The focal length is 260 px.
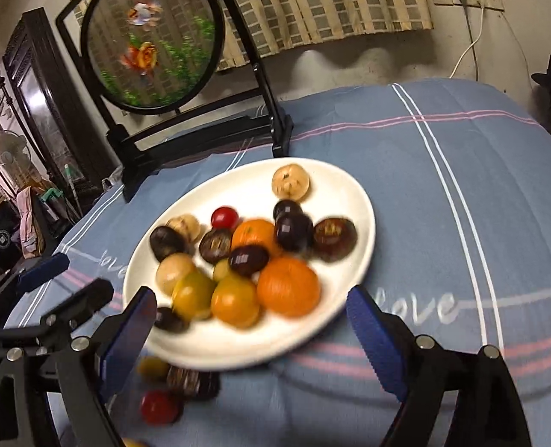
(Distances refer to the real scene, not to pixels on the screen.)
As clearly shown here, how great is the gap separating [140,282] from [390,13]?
95.2 centimetres

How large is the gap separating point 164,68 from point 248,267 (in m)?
0.39

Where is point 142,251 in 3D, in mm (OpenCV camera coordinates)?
(-155, 34, 280)

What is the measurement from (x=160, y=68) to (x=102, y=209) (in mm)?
320

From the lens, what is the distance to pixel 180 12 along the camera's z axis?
29.5cm

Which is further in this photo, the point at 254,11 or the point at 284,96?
the point at 284,96

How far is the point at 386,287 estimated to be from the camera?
18.5 centimetres

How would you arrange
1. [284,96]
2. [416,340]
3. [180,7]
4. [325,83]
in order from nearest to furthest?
[416,340] → [180,7] → [325,83] → [284,96]

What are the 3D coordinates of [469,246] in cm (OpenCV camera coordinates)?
(16.0, 1.9, 17.3)

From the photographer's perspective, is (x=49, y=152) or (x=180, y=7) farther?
(x=49, y=152)

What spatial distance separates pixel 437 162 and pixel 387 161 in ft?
0.20

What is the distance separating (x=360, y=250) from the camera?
0.19 metres

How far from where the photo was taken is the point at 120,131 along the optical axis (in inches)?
18.69

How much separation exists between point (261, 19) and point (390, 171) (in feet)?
2.53

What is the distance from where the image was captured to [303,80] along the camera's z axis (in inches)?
36.76

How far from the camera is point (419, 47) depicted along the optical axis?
701 mm

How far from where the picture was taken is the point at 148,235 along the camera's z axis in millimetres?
296

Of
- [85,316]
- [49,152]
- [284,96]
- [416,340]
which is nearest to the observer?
[416,340]

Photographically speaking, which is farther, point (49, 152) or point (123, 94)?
point (49, 152)

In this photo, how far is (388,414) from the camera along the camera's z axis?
0.12 m

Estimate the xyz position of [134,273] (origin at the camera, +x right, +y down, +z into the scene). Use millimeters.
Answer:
(-154, 56, 255)

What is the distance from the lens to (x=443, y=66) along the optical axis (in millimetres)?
712

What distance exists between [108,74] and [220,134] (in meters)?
0.27
